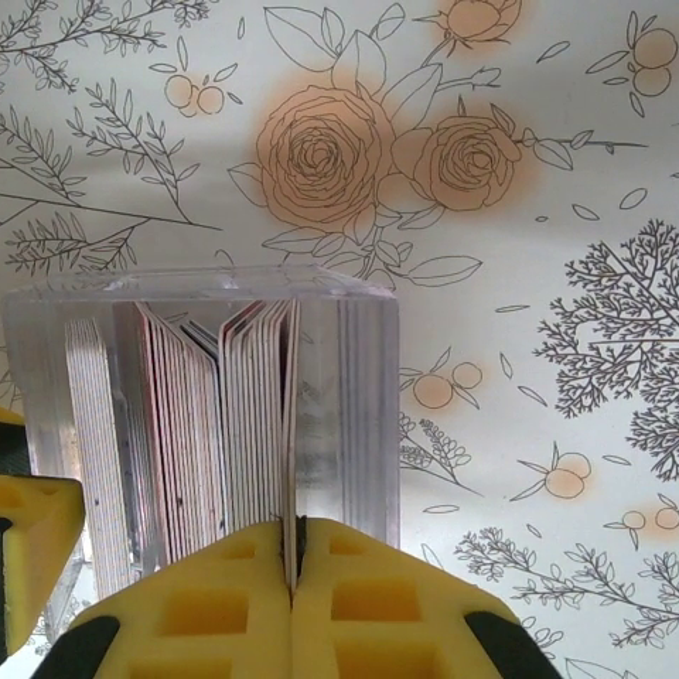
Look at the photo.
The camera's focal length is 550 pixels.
[request] You're trying to reach the credit cards seen at (x=208, y=425). Move left or right?
(1) left
(2) right
[reply] 1
[request] How far does the arm still need to advance before the fingertips are even with the credit cards seen at (x=208, y=425)?
(1) 10.4 cm
(2) 5.2 cm
[reply] 2
